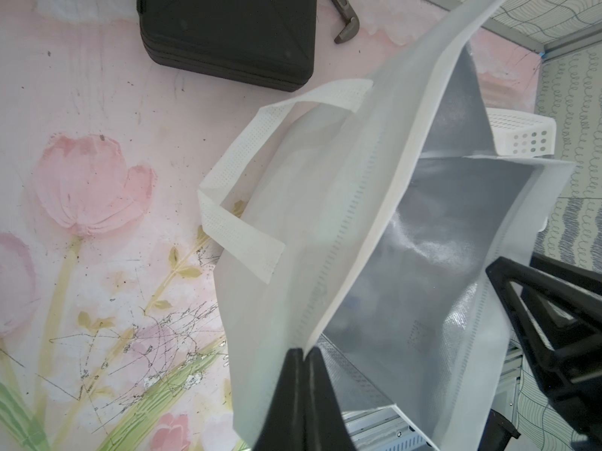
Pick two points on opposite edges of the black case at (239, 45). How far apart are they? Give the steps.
Actual size ~ 18.4 cm
Edge pixels: (144, 45), (314, 45)
Size in the image = 314 - 144 = 170 px
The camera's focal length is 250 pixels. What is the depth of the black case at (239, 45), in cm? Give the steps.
Distance from the camera = focal length * actual size / size in the image = 250 * 18.4 / 170 = 27.1 cm
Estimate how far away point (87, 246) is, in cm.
29.1
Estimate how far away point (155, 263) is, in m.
0.320
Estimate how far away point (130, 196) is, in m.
0.302
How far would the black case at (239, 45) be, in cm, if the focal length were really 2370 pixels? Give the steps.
Distance from the camera = focal length * actual size / size in the image = 2370 * 18.4 / 170 = 256.5 cm
